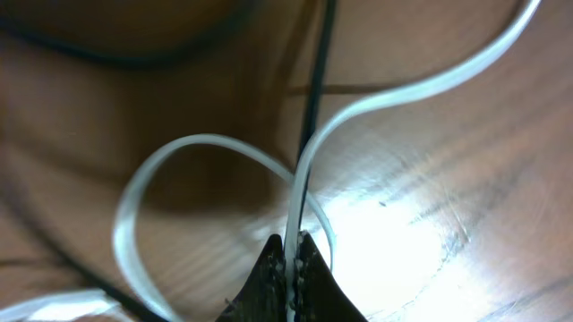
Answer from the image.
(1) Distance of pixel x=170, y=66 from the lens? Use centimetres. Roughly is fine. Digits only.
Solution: 11
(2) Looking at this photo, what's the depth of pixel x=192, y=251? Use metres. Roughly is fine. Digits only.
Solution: 0.12
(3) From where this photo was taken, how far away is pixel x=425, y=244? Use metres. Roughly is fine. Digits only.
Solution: 0.12
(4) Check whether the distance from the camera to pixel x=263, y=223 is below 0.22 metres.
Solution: Yes
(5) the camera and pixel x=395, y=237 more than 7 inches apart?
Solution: No
